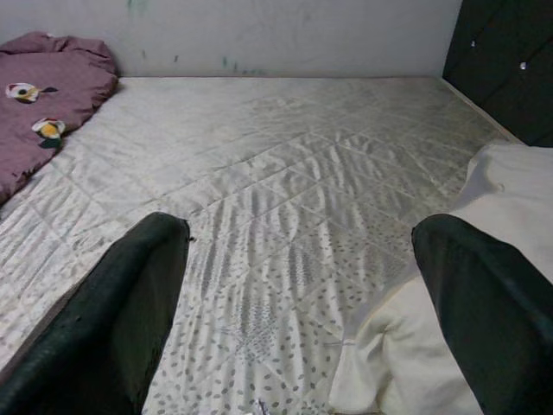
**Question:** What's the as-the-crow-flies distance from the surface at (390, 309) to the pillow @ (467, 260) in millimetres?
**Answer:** 352mm

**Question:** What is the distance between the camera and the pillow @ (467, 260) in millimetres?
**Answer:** 78mm

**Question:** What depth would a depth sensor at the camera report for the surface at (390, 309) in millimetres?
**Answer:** 402mm

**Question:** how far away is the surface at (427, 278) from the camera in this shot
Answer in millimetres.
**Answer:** 99mm

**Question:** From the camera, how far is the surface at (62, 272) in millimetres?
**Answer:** 586mm

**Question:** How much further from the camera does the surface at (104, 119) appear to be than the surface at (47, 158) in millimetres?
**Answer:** 181mm

